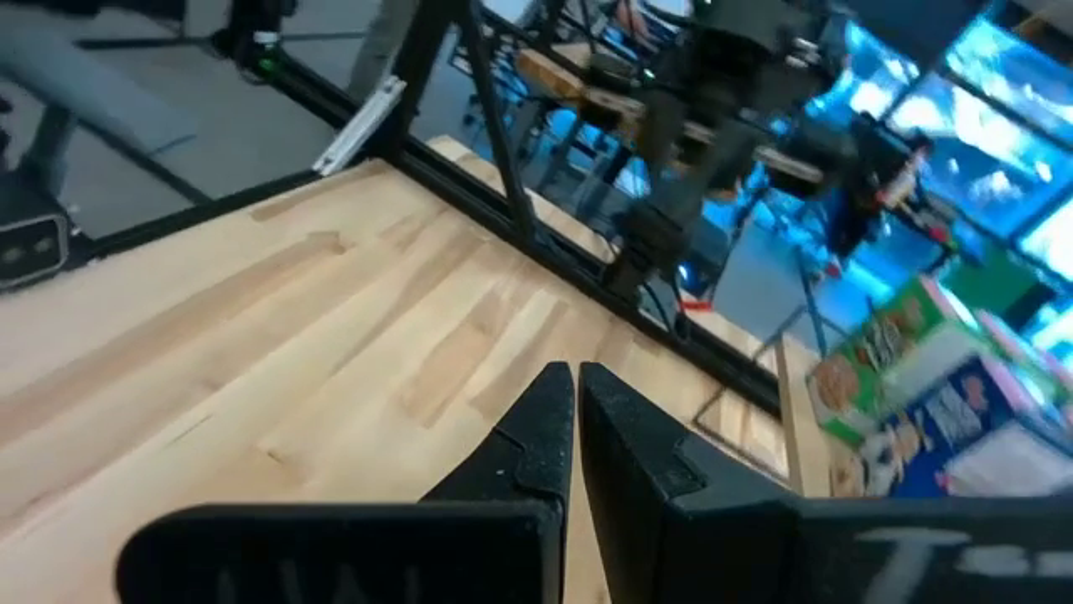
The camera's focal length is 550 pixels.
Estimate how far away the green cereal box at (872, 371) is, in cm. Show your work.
Actual span ≈ 12.7 cm
Endpoints: (816, 412), (963, 306)
Apparent span = √((963 − 816)² + (412 − 306)²) = 181 px
Distance from the camera = focal length × actual span ÷ apparent span = 550 × 12.7 ÷ 181 = 38.6 cm
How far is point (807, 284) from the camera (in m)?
4.01
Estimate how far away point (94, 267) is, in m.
0.40
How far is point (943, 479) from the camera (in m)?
0.29
